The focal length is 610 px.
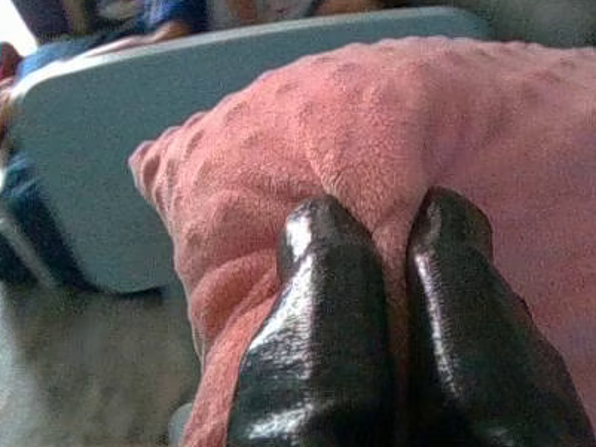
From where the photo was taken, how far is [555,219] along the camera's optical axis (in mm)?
111

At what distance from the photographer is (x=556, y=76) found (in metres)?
0.15

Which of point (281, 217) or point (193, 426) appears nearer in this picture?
point (193, 426)

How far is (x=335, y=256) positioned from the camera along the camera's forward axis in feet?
0.24

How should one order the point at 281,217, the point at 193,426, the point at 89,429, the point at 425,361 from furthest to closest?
the point at 89,429 > the point at 281,217 > the point at 193,426 > the point at 425,361

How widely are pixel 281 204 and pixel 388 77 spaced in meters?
0.04

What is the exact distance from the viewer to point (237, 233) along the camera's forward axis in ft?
0.39

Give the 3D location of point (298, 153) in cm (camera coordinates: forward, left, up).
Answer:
(11.5, 0.0, 1.3)

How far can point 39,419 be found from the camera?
884 millimetres

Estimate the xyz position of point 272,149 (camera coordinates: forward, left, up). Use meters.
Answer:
(0.126, 0.005, 0.015)

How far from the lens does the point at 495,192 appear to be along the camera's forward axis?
112mm

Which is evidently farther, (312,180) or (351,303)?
(312,180)

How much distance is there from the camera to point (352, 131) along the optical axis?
0.347ft

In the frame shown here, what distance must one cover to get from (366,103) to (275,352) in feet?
0.21

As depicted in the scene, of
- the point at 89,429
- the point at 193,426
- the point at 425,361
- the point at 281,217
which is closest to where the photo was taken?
the point at 425,361

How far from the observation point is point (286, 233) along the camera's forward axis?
3.62 inches

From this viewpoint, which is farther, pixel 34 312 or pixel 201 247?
pixel 34 312

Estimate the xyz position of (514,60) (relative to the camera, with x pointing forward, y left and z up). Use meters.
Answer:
(0.156, -0.058, 0.044)

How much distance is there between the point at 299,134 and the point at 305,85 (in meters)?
0.03

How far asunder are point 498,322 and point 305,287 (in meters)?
0.02

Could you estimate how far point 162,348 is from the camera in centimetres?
95.2

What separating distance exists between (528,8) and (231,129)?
3.120 ft

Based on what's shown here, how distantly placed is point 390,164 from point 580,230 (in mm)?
42
